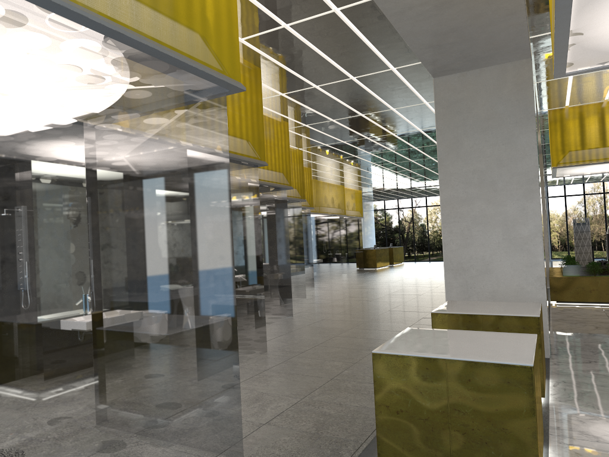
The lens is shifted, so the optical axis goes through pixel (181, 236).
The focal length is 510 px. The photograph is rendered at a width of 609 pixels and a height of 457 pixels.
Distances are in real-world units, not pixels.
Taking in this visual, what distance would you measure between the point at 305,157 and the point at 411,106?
26.1 feet

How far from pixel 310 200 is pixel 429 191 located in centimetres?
2090

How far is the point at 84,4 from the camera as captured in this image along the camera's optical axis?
11.7 ft

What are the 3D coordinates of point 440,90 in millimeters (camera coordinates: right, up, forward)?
(5112, 2867, 9966)

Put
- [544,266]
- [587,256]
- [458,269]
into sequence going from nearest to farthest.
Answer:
1. [544,266]
2. [458,269]
3. [587,256]

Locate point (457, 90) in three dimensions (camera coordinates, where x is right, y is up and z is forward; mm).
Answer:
(5340, 2821, 9805)

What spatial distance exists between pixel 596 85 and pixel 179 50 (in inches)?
541

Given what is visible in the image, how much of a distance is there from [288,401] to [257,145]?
17.2 feet

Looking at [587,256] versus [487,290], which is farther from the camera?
[587,256]

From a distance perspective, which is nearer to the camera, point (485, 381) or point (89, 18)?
point (89, 18)

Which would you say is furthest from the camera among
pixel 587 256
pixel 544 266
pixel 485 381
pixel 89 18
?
pixel 587 256

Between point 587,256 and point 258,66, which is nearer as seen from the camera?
point 258,66

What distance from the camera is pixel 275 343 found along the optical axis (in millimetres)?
11304

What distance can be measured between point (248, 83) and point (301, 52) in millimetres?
1158

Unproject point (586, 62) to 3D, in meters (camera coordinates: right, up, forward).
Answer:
(4.64, 1.99, 5.80)

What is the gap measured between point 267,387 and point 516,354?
3992 mm

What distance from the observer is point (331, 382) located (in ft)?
26.3

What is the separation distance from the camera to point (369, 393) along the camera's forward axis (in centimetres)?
735

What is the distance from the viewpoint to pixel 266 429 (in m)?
6.10

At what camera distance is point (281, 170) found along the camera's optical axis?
1492cm

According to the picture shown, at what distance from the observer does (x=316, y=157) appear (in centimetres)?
2224

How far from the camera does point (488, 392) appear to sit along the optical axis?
433cm

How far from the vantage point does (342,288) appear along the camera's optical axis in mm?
23537
